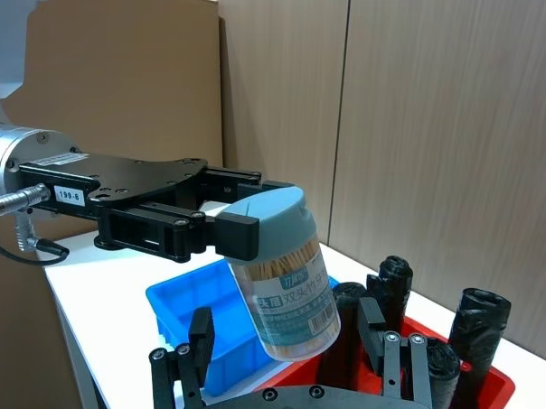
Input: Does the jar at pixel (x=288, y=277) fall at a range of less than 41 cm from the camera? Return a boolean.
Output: True
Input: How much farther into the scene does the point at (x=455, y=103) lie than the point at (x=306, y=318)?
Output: 34.1 cm
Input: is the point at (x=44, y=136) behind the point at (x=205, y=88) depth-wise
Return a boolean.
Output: False
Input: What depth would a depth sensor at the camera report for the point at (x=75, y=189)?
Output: 18.4 cm
